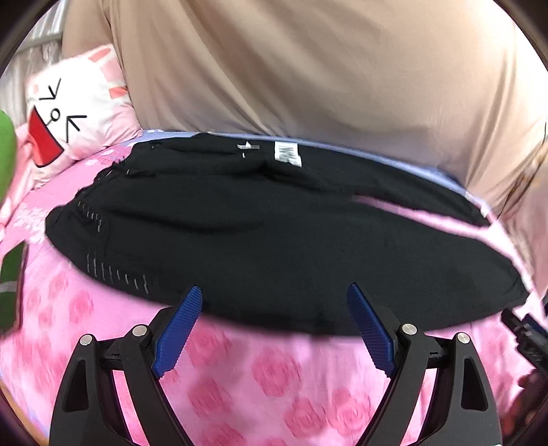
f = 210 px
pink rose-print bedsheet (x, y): (260, 384)
